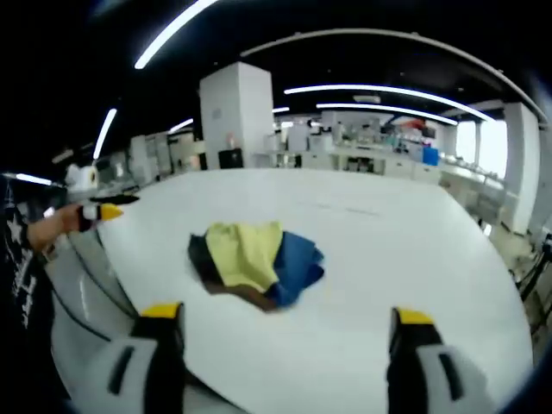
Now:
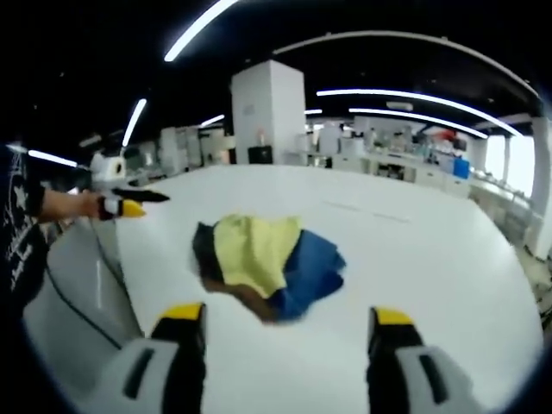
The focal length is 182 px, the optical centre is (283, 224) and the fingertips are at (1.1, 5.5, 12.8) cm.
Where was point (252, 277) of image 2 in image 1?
[248, 277]
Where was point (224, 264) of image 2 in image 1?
[222, 269]
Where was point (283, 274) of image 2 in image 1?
[274, 271]
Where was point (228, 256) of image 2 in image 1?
[225, 261]
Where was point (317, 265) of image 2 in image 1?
[301, 261]
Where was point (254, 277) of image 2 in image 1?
[250, 276]
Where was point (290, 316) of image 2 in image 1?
[284, 305]
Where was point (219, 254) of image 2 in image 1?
[216, 260]
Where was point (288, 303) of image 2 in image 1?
[283, 294]
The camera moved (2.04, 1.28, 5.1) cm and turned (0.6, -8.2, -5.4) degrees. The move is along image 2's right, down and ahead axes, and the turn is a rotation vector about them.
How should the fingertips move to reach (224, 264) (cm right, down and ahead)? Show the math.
In image 1: (222, 269)
Lens distortion: too large to triangulate
Depth by eye ≈ 28.2 cm
Right of the camera ≈ -9.6 cm
Down from the camera ≈ 6.6 cm
From the fingertips = (right, down, depth) - fingertips = (-9.6, 6.6, 28.2) - (1.1, 5.5, 12.8) = (-10.7, 1.1, 15.4) cm
Is that point where the fingertips would close? no
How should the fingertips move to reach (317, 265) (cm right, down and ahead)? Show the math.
In image 1: (301, 261)
Lens distortion: small
Corrected for the turn = (301, 261) rotated by (-0.6, 8.2, 5.4) degrees = (324, 267)
Shift in x = 324 - 317 = 7 px, too small to triangulate
Depth by eye ≈ 27.4 cm
Right of the camera ≈ 5.3 cm
Down from the camera ≈ 6.4 cm
From the fingertips = (right, down, depth) - fingertips = (5.3, 6.4, 27.4) - (1.1, 5.5, 12.8) = (4.2, 0.9, 14.6) cm
Is that point where the fingertips would close? no
